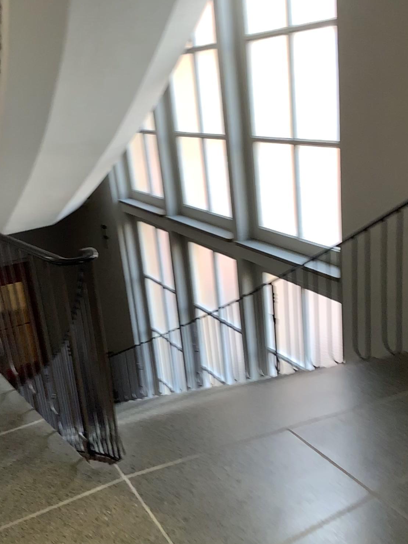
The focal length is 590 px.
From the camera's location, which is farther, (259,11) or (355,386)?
(259,11)

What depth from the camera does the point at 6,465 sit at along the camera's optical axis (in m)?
2.57

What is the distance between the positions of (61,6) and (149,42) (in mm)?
823

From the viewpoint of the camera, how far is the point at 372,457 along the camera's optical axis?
2337 mm

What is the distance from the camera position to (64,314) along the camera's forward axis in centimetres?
268

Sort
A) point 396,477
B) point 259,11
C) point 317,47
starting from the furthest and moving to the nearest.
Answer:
point 259,11 → point 317,47 → point 396,477

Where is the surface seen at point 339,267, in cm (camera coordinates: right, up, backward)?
(100, 3, -430)

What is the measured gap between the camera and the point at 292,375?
123 inches

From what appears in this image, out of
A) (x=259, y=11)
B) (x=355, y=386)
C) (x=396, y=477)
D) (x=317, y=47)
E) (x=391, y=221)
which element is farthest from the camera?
(x=259, y=11)

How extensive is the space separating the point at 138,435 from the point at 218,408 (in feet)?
1.35

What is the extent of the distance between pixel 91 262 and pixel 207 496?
104 centimetres

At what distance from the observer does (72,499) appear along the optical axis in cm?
230

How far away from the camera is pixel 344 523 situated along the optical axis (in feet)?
6.62

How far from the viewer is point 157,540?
6.72 ft

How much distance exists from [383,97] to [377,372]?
1676mm

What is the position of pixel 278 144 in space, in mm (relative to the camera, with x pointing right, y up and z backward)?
(634, 1086, -4956)

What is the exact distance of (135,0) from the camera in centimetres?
407

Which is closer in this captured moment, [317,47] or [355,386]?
[355,386]

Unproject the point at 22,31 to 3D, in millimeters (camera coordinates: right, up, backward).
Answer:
(-1264, 1682, -4143)

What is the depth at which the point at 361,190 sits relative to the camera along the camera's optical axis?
388 cm

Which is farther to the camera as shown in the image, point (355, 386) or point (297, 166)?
point (297, 166)

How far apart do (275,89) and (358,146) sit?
1.30m

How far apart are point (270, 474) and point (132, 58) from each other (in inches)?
141
